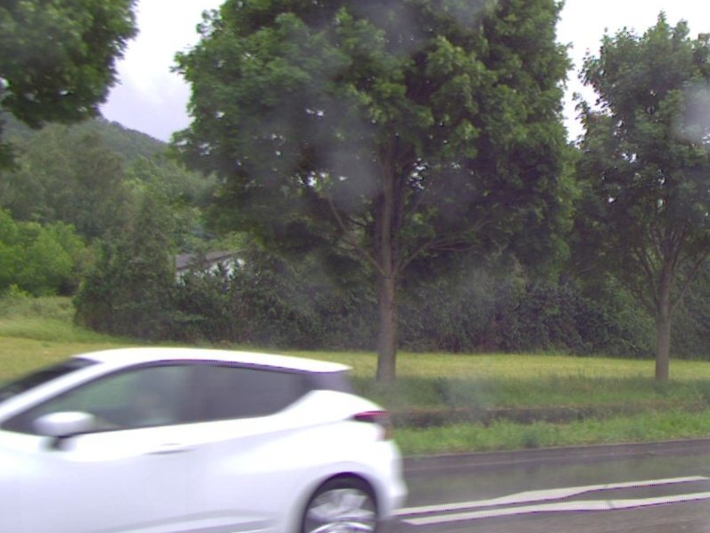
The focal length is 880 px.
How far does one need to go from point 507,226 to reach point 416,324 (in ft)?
115

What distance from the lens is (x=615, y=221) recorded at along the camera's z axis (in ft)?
74.2

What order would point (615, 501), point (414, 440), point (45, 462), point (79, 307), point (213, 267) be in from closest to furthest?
point (45, 462) → point (414, 440) → point (615, 501) → point (79, 307) → point (213, 267)

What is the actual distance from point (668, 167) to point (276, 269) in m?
31.7

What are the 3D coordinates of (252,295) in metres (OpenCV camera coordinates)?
(-5.45, 1.62, 49.53)

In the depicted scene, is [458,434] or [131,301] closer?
[458,434]

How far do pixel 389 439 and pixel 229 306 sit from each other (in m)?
45.3

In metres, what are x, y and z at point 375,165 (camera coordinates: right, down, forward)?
(0.51, -2.25, 20.93)

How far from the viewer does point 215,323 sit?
47142mm

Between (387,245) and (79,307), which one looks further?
(79,307)

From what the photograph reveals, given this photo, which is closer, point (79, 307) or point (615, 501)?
point (615, 501)

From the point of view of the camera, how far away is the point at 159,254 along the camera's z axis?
47357mm

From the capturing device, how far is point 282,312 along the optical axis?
49827 mm

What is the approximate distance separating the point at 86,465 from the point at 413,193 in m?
15.4

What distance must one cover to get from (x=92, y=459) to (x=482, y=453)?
2.87 metres

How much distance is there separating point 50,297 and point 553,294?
3352 centimetres

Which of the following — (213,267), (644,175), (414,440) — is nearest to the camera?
(414,440)

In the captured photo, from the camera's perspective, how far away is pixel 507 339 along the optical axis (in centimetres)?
6044

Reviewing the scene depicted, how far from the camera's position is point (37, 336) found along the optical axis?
1513 inches

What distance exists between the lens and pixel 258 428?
236 inches

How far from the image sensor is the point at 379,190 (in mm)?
19968

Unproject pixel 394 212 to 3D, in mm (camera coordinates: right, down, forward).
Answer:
(943, -1175, 20213)

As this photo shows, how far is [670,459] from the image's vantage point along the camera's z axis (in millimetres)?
14675
